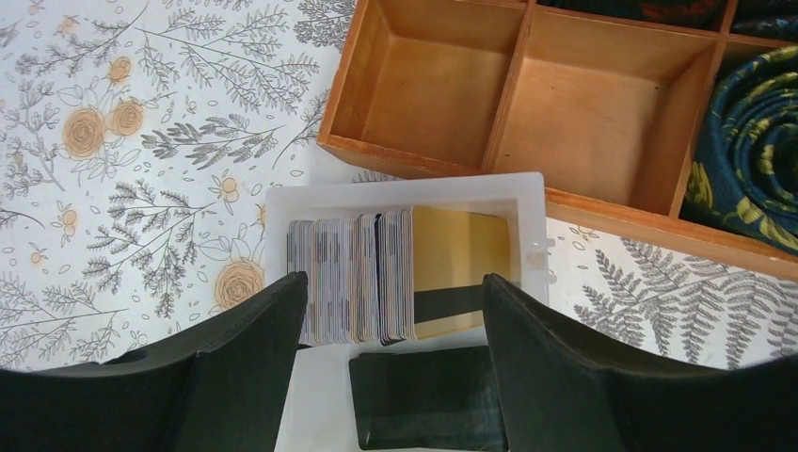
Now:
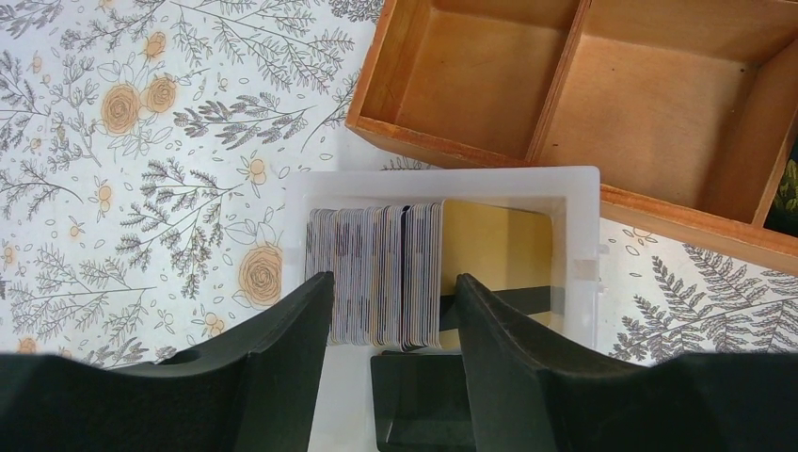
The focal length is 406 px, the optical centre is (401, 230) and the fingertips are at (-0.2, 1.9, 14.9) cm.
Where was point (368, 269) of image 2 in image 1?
[346, 273]
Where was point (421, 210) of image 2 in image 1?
[392, 217]
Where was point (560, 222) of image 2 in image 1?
[514, 223]
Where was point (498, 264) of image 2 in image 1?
[463, 263]
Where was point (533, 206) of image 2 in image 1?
[490, 210]
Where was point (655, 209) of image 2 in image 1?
[592, 207]
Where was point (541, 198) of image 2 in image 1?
[497, 202]
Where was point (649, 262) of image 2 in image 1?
[593, 255]
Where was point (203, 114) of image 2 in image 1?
[172, 136]
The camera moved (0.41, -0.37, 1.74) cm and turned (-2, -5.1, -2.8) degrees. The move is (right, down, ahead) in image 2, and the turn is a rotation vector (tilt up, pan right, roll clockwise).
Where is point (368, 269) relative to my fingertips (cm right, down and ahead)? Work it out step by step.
Same point in image 1: (346, 273)
Lens distortion: small
Corrected for the turn = (346, 273) rotated by (2, 5.1, 2.8) degrees = (381, 257)
Shift in x = 381 - 368 = 13 px
Pixels from centre = 381 - 401 = -20 px
Depth = (focal length * move right - pixels from centre * move ahead) / shift = (406 * 0.41 - (-20) * 1.74) / 13 = (166.46 - (-34.8)) / 13 = 201.26 / 13 = 15.5 cm
Right of the camera = (x - centre x) * depth / focal length = (368 - 401) * 15.5 / 406 = -1.3 cm
Down from the camera = (y - centre y) * depth / focal length = (269 - 230) * 15.5 / 406 = 1.5 cm
Offset = (right, down, depth) - fingertips = (-1.3, 1.5, 15.5) - (-0.2, 1.9, 14.9) = (-1.1, -0.4, 0.6) cm
If I closed now, would that point be between the fingertips? maybe
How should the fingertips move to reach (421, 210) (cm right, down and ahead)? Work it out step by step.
Same point in image 1: (392, 217)
Lens distortion: small
Corrected for the turn = (392, 217) rotated by (2, 5.1, 2.8) degrees = (429, 203)
Shift in x = 429 - 421 = 8 px, too small to triangulate
Estimated depth ~ 15.2 cm
Right of the camera = (x - centre x) * depth / focal length = (421 - 401) * 15.2 / 406 = 0.7 cm
Down from the camera = (y - centre y) * depth / focal length = (210 - 230) * 15.2 / 406 = -0.7 cm
Offset = (right, down, depth) - fingertips = (0.7, -0.7, 15.2) - (-0.2, 1.9, 14.9) = (0.9, -2.6, 0.3) cm
If I closed now, would that point be between the fingertips? no
